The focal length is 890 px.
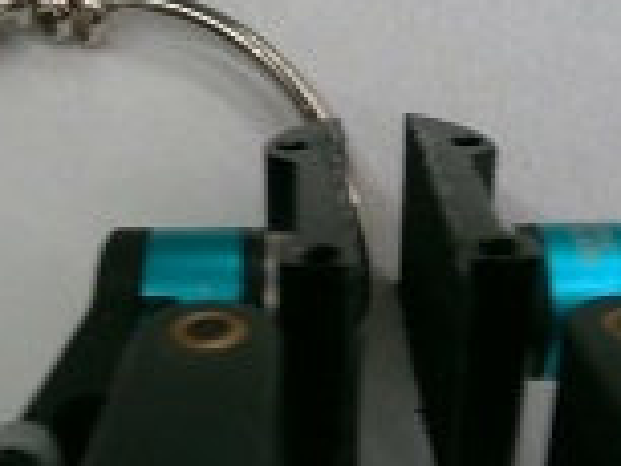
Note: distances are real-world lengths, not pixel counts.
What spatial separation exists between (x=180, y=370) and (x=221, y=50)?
2.72 inches

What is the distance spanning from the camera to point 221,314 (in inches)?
2.95

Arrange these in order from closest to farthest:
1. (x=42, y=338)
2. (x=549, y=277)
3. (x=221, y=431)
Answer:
(x=221, y=431) < (x=549, y=277) < (x=42, y=338)

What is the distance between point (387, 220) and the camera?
4.15 inches

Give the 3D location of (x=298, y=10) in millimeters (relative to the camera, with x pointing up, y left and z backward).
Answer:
(32, 2, -128)

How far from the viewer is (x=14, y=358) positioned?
4.31 inches

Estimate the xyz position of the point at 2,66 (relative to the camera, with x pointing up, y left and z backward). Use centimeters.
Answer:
(2.4, 4.5, -12.8)

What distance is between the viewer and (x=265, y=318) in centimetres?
7.4

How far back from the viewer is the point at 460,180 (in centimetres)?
8.8

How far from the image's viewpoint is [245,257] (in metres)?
0.089

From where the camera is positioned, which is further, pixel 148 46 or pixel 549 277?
pixel 148 46

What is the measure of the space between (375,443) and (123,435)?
4.8cm

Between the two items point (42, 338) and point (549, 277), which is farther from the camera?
point (42, 338)

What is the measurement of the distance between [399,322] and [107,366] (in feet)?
0.122

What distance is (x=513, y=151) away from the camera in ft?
0.381

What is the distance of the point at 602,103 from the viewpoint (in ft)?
0.388

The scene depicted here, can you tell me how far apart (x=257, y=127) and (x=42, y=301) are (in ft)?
0.120

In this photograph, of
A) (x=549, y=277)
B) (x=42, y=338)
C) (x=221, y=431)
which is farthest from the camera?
(x=42, y=338)

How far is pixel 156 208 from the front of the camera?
11.7 cm

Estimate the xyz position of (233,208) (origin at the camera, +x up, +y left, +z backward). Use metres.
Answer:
(0.003, 0.010, -0.116)
